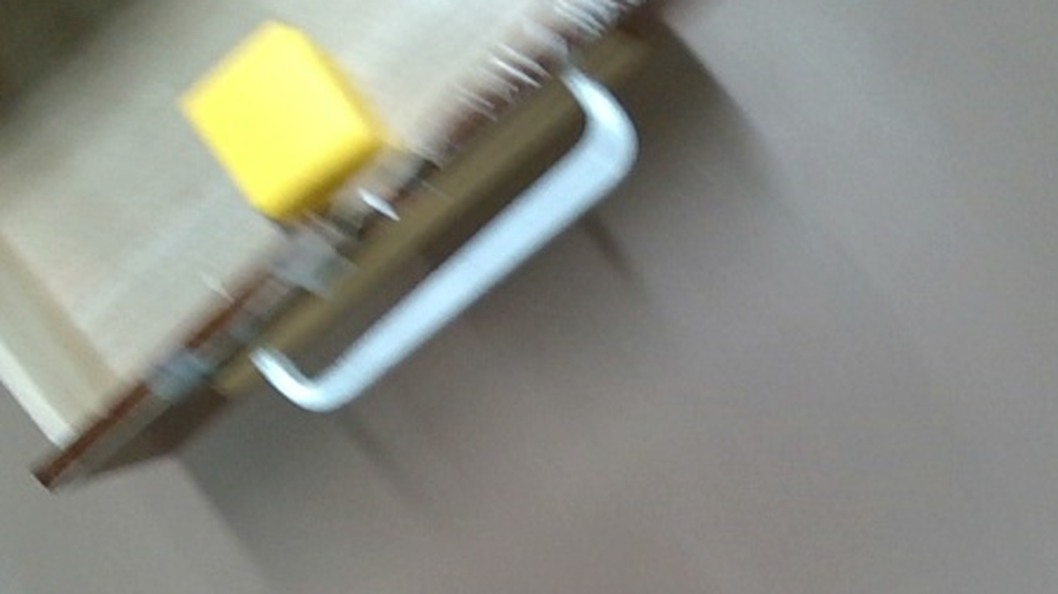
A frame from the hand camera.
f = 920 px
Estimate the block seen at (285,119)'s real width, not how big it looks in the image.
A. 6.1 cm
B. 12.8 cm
A
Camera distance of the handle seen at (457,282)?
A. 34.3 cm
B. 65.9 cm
A
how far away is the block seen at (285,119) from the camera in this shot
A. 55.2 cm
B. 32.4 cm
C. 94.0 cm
B
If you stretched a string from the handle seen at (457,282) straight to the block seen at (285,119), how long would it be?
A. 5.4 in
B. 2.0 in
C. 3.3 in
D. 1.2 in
C
